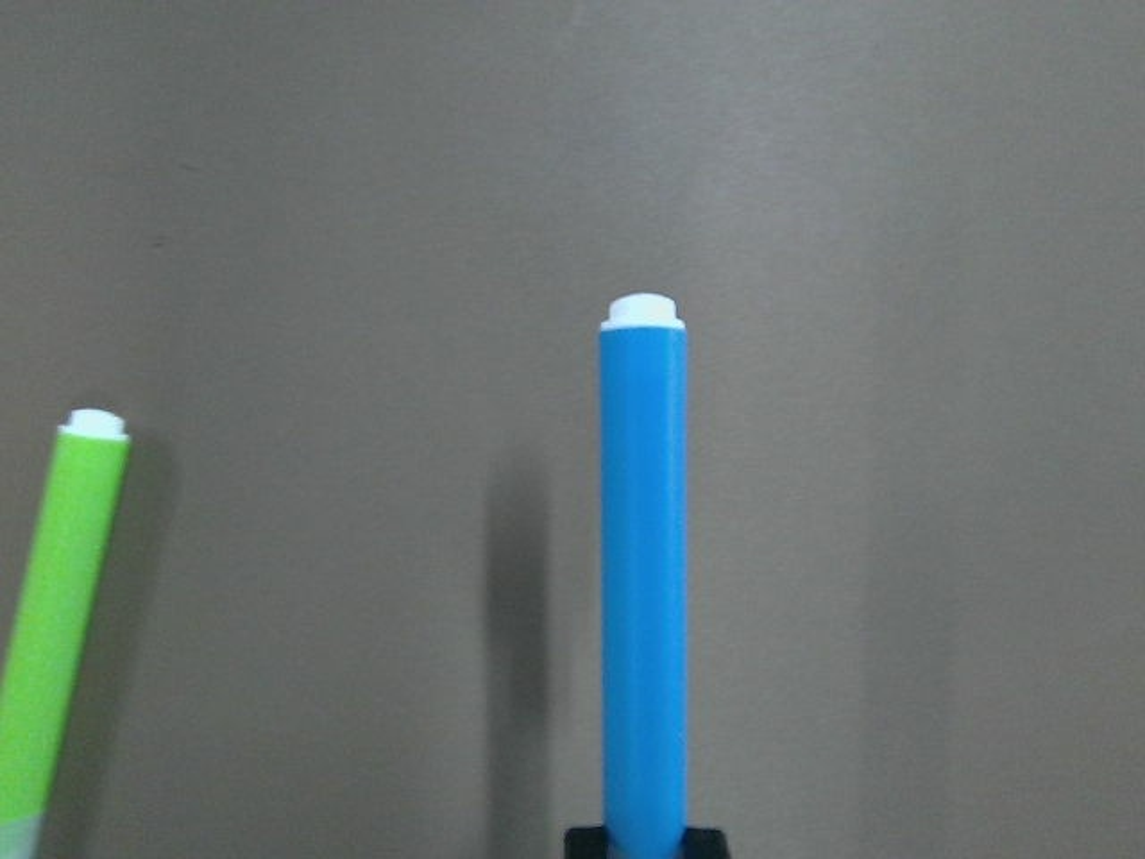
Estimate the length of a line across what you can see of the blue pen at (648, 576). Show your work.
Real span: about 1.4 cm
Endpoints: (603, 576), (684, 576)
Span in pixels = 684 - 603 = 81 px
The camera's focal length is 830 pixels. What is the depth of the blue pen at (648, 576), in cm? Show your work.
Distance from the camera = focal length * real span / span in pixels = 830 * 1.4 / 81 = 14.3 cm
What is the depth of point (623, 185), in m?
0.222
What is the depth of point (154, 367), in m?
0.209
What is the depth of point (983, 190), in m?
0.230
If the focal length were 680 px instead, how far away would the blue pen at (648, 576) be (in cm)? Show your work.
Distance from the camera = focal length * real span / span in pixels = 680 * 1.4 / 81 = 11.8 cm
